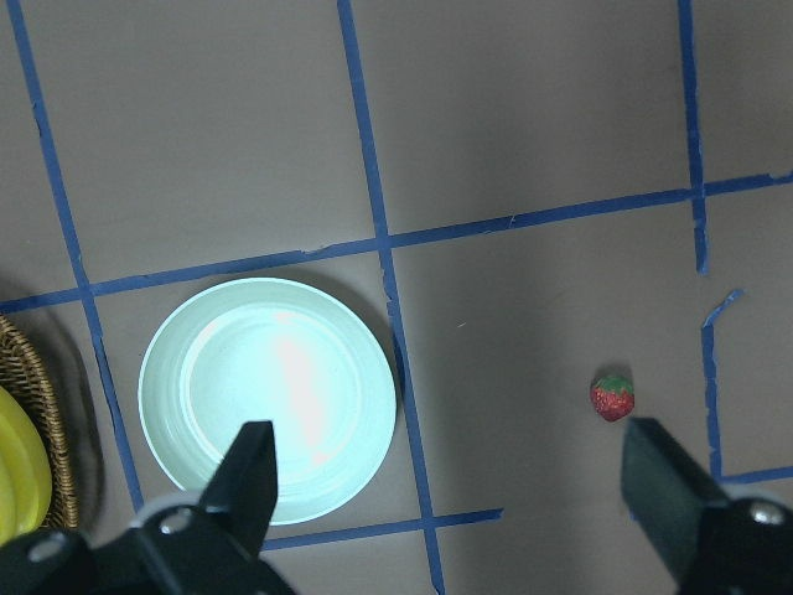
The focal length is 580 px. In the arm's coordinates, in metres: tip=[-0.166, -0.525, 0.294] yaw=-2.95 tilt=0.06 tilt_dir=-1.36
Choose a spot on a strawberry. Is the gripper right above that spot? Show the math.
Strawberry: at (610, 393)
Spot straight below the gripper: (430, 290)
Error right in the picture ≈ 0.135 m
Error up in the picture ≈ -0.077 m
Picture right, in the arm's axes = (cos(yaw), sin(yaw)) = (cos(-2.95), sin(-2.95)) = (-0.982, -0.190)
Picture up, in the arm's axes = (-sin(yaw), cos(yaw)) = (0.190, -0.982)
Move = error right × picture right + error up × picture up = 0.135 × (-0.982, -0.190) + (-0.077) × (0.190, -0.982) = (-0.147, 0.050) m
Target = tip + move = (-0.166, -0.525) + (-0.147, 0.050) = (-0.313, -0.475) m
Length of the move = √((-0.147)² + 0.050²) = 0.155 m
Lined up (within 0.02 m)? 0.155 ≥ 0.02, so no
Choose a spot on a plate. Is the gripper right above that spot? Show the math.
Plate: at (252, 350)
Spot straight below the gripper: (430, 290)
Error right in the picture ≈ -0.140 m
Error up in the picture ≈ -0.046 m
Picture right, in the arm's axes = (cos(yaw), sin(yaw)) = (cos(-2.95), sin(-2.95)) = (-0.982, -0.190)
Picture up, in the arm's axes = (-sin(yaw), cos(yaw)) = (0.190, -0.982)
Move = error right × picture right + error up × picture up = -0.140 × (-0.982, -0.190) + (-0.046) × (0.190, -0.982) = (0.129, 0.072) m
Target = tip + move = (-0.166, -0.525) + (0.129, 0.072) = (-0.037, -0.453) m
Length of the move = √(0.129² + 0.072²) = 0.148 m
Lined up (within 0.02 m)? 0.148 ≥ 0.02, so no
